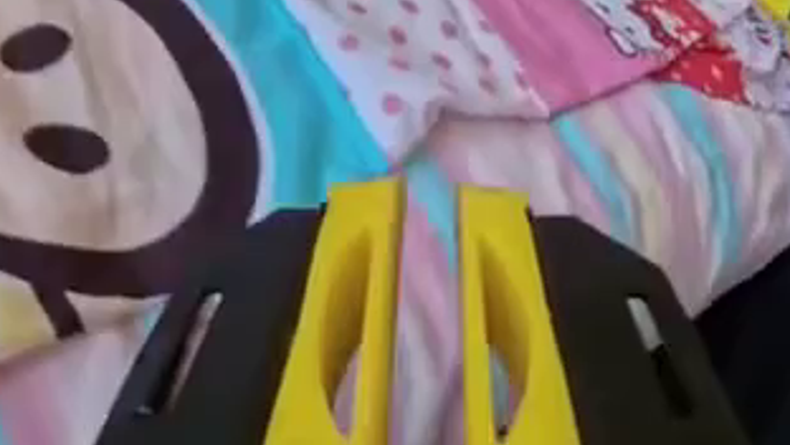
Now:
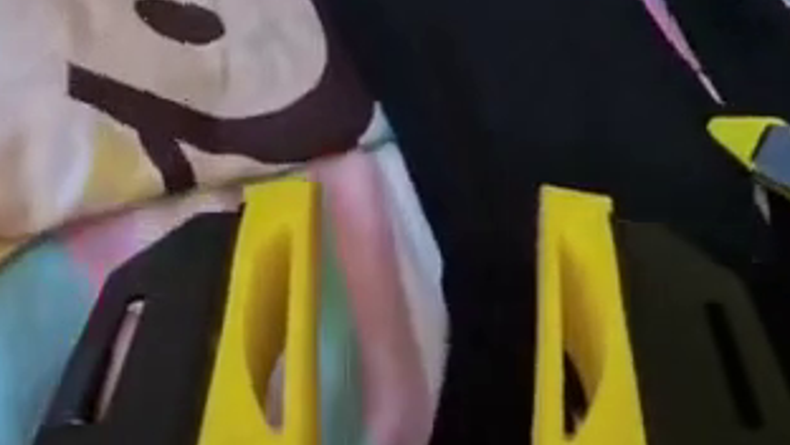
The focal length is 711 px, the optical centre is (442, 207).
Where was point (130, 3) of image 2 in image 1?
[19, 139]
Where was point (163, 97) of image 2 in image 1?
[52, 243]
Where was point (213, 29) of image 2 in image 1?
[99, 153]
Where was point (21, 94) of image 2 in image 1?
out of view
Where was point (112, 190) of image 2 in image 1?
[14, 341]
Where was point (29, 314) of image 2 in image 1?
out of view
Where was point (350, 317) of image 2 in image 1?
hidden
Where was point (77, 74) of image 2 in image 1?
out of view
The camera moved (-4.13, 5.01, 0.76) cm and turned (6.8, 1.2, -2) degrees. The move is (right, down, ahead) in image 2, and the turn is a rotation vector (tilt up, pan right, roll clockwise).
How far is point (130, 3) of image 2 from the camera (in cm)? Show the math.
Match in image 1: (19, 139)
Lens distortion: too large to triangulate
Estimated depth ≈ 16.6 cm
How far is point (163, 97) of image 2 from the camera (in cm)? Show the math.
Match in image 1: (52, 243)
Lens distortion: too large to triangulate
Estimated depth ≈ 15.4 cm
